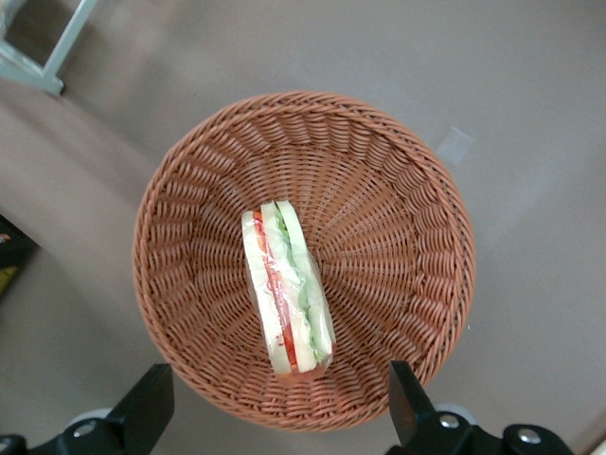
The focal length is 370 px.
Up or down, in the image from the gripper's camera, to point the fingers at the basket at pixel (189, 190)? Answer in a sentence. Pointing the TCP at the basket at pixel (189, 190) means moving it in the image up.
how far is the hand from the sandwich at pixel (287, 295) at the finger tips
(Unit: inches) Answer in a sentence. From the end effector fingertips to the sandwich at pixel (287, 295) it is 4.3 in.
What's the sideways correction so the jaws line up with the basket at pixel (189, 190)? (Unit: inches) Answer in a sentence. For the fingers to line up with the basket at pixel (189, 190), the hand should shift 3.7 in left.
How far must you still advance to be level with the basket at pixel (189, 190)? (Unit: inches) Answer in a sentence. Only counting the approach direction, the basket at pixel (189, 190) is forward of the fingertip plane by 7.3 in.
